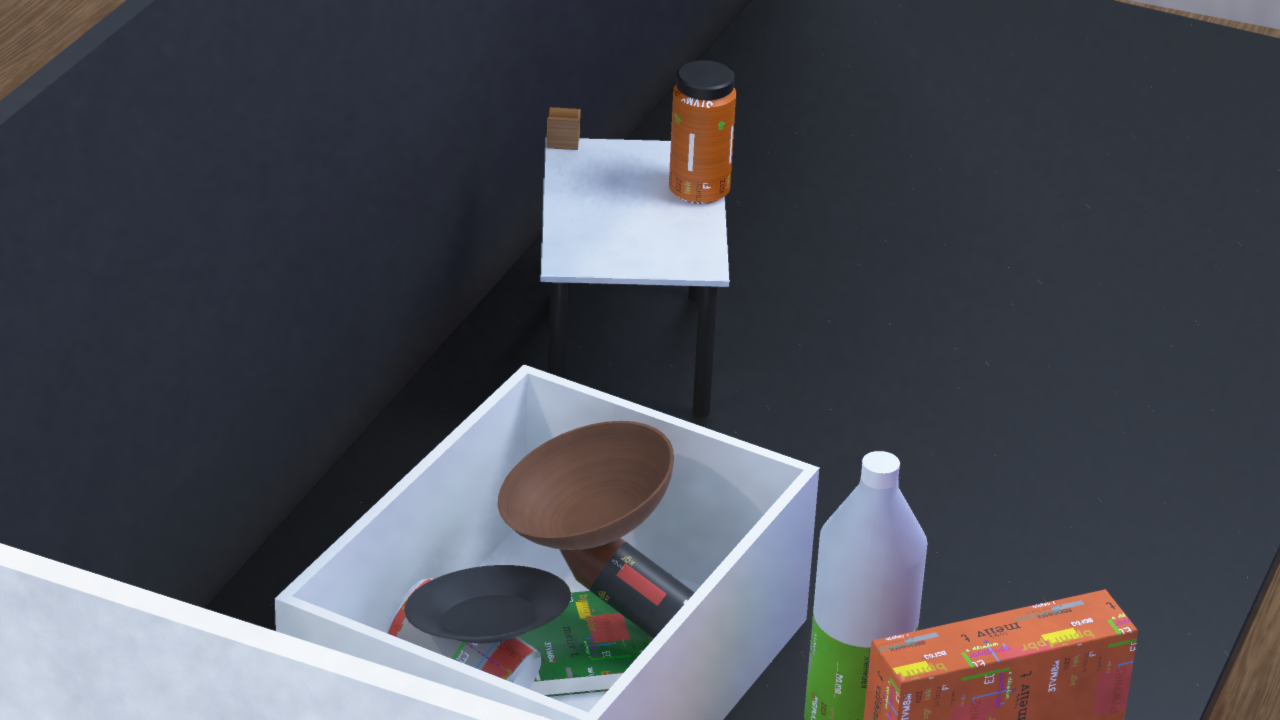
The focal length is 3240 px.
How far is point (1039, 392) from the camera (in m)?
3.244
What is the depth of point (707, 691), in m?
2.755
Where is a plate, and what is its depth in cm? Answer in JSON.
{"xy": [487, 603], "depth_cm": 273.9}
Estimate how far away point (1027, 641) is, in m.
2.446
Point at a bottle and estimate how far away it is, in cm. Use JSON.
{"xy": [862, 588], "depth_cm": 262.4}
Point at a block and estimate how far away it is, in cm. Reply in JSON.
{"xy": [563, 128], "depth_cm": 325.0}
